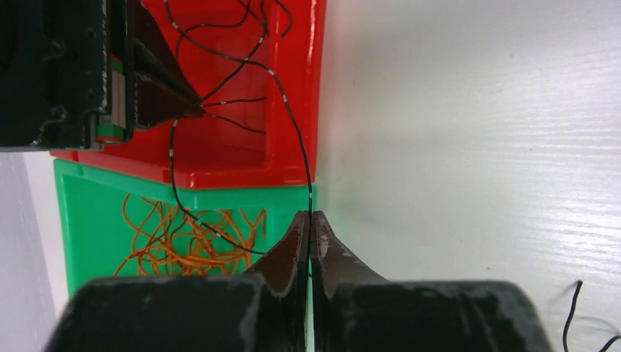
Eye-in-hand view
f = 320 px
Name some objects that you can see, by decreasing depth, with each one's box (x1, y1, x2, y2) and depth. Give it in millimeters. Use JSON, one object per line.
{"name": "orange string", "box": [114, 194, 267, 276], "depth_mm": 248}
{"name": "green plastic bin", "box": [54, 159, 308, 295], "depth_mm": 233}
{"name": "red plastic bin", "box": [51, 0, 326, 189], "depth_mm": 211}

